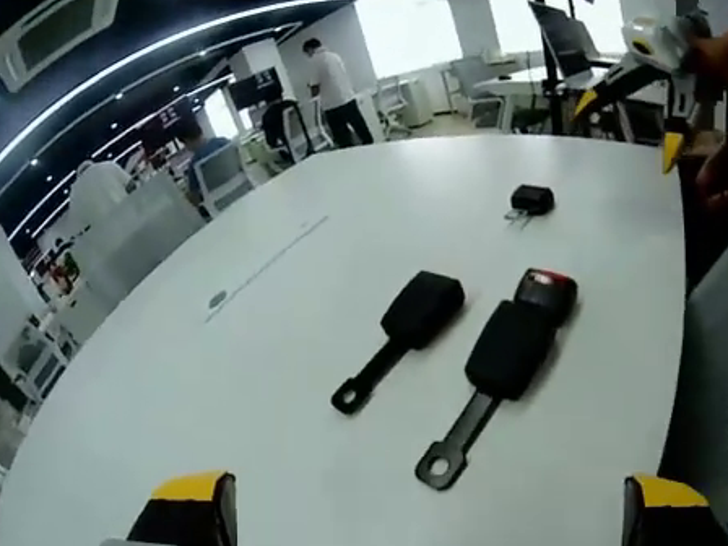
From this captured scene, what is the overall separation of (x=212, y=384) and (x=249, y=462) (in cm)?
13.5

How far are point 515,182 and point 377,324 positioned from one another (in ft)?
1.095

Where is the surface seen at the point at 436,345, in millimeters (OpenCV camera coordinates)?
(63, 64, 293)

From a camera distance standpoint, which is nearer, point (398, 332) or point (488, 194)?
point (398, 332)

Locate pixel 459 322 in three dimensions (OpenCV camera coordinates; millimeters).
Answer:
(87, 45, 304)

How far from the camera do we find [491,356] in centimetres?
22.9

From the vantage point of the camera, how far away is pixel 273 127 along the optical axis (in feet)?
9.012

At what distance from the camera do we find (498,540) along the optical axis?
14.7cm

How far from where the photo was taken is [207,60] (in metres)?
4.305

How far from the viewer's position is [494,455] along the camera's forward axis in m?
0.193

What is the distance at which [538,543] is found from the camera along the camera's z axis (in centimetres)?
13.4

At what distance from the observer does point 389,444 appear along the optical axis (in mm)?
232

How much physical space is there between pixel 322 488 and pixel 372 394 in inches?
3.56

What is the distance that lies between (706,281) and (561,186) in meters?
0.280

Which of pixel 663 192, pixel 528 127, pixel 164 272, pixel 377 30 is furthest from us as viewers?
pixel 377 30

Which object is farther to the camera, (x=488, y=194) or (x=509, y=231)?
(x=488, y=194)

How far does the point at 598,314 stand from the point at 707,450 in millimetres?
156

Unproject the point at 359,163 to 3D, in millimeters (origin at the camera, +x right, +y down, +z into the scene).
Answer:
(-17, -281, 854)

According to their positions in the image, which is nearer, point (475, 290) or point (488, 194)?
point (475, 290)

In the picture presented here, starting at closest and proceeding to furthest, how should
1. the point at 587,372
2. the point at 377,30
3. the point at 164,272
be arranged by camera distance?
the point at 587,372 → the point at 164,272 → the point at 377,30

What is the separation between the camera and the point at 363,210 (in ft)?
1.930

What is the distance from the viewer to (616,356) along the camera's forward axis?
0.209m

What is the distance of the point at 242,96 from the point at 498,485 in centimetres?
323.8
